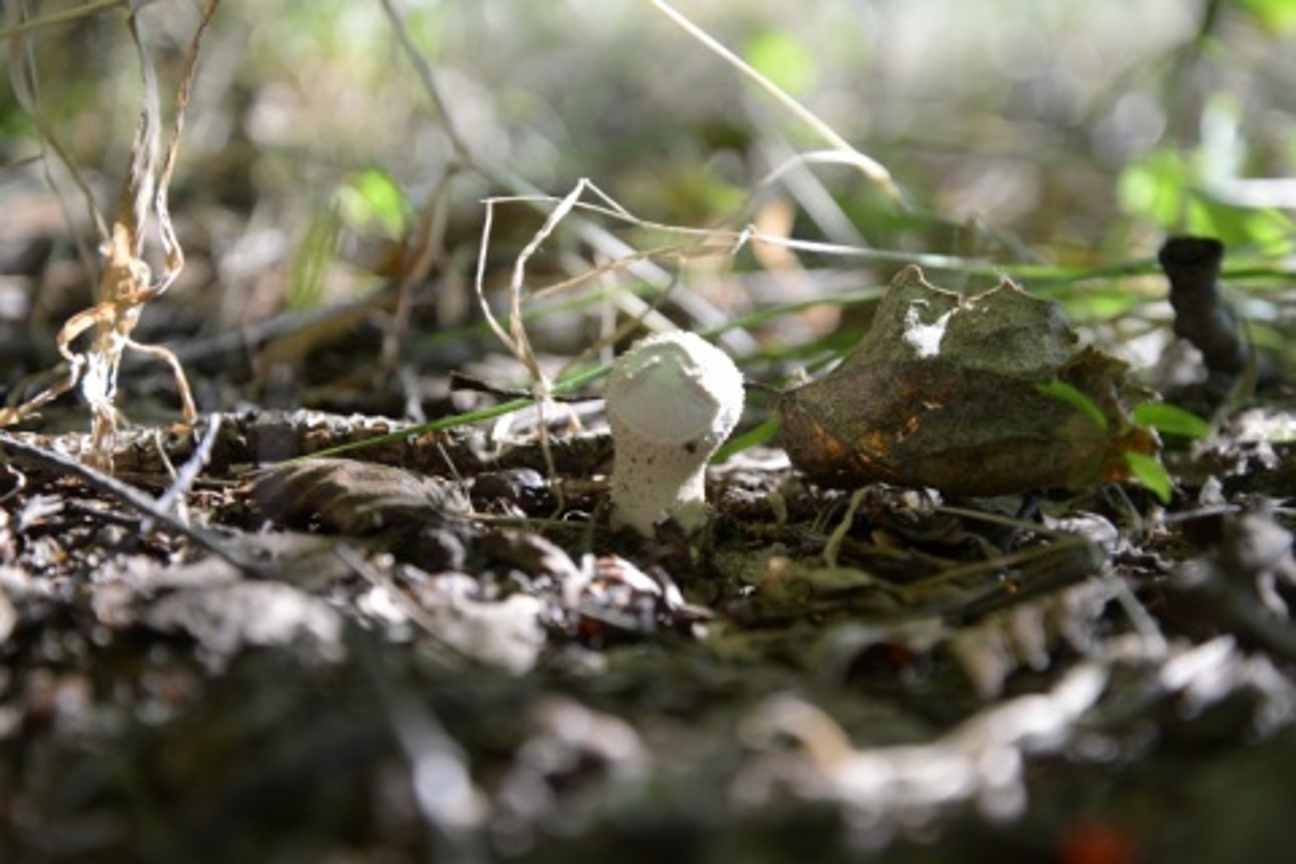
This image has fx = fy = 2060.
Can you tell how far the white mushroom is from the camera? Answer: around 35.5cm
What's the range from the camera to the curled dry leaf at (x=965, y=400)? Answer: around 36.9cm
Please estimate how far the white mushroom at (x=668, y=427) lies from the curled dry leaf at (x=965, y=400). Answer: around 5.5cm
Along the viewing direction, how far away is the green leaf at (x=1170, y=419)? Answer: around 36.7cm
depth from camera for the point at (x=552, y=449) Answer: around 40.2cm
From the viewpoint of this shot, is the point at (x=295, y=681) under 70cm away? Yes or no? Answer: yes
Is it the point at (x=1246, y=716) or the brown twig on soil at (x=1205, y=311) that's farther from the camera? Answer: the brown twig on soil at (x=1205, y=311)
